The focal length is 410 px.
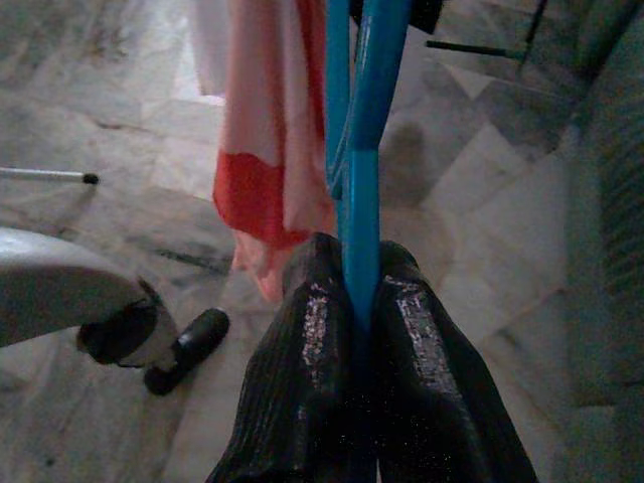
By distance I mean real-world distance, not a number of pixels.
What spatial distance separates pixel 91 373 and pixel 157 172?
1.550 feet

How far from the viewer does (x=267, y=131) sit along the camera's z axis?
0.352 meters

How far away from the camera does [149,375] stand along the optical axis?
0.719m

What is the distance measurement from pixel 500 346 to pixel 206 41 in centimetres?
73.3

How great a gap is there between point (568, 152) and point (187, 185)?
88.9 centimetres

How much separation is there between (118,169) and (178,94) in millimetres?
268

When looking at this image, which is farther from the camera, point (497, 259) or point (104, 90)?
point (104, 90)

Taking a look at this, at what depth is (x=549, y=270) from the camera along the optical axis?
2.694ft

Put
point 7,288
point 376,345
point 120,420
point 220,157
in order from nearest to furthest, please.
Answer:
point 376,345 → point 7,288 → point 220,157 → point 120,420

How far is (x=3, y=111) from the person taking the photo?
1.120 metres

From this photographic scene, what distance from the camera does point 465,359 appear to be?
59 millimetres

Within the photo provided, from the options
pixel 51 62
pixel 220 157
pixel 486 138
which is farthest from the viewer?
pixel 51 62

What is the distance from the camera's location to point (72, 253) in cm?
35.8

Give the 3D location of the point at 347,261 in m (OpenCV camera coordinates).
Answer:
(0.005, 0.005, 0.075)

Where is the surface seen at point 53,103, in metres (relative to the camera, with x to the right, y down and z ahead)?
(-0.743, -0.368, 1.119)

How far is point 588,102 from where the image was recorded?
0.890 m

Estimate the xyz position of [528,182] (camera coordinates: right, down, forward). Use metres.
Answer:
(0.468, -0.117, 0.897)

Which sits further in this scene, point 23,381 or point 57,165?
point 57,165

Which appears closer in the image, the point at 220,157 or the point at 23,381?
the point at 220,157

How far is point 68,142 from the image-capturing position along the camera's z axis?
105.0 cm

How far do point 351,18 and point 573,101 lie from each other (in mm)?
1048

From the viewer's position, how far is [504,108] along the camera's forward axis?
0.977 m

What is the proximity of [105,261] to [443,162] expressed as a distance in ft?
2.472
